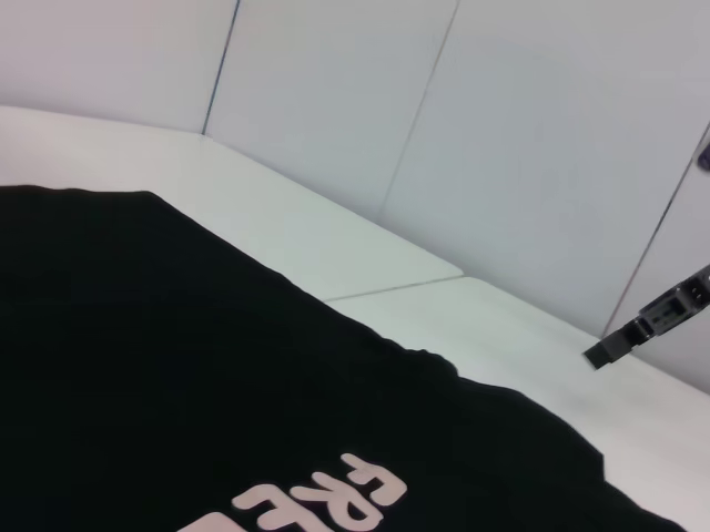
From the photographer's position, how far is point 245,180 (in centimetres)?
101.3

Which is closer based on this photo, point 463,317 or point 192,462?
point 192,462

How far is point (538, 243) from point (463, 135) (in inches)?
7.55

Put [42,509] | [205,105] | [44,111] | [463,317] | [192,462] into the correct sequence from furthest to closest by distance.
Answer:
[205,105] → [44,111] → [463,317] → [192,462] → [42,509]

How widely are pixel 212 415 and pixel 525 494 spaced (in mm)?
213

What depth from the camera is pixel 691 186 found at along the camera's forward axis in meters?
0.842

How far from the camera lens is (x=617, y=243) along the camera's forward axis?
0.891 m

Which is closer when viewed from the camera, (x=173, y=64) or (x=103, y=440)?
(x=103, y=440)

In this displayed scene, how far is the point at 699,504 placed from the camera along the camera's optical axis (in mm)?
541

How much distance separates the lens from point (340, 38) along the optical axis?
1.072 metres

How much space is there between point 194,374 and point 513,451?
238 millimetres

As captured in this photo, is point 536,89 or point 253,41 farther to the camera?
point 253,41

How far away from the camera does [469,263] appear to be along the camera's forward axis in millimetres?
996

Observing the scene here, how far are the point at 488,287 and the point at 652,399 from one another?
0.271 metres

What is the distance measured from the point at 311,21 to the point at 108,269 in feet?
2.211

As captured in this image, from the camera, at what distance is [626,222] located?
2.897 ft

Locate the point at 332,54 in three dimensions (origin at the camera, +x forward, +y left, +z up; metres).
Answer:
(1.081, 0.023, 0.344)

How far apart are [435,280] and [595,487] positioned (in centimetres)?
42.1

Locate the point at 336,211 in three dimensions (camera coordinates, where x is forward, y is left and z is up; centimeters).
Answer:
(103.8, 1.6, 9.1)

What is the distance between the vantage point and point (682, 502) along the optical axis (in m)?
0.536

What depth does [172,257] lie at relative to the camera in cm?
63.8

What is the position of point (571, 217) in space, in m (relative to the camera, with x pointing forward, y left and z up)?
(0.918, -0.304, 0.071)

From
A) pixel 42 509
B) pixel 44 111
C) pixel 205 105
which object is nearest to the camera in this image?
pixel 42 509
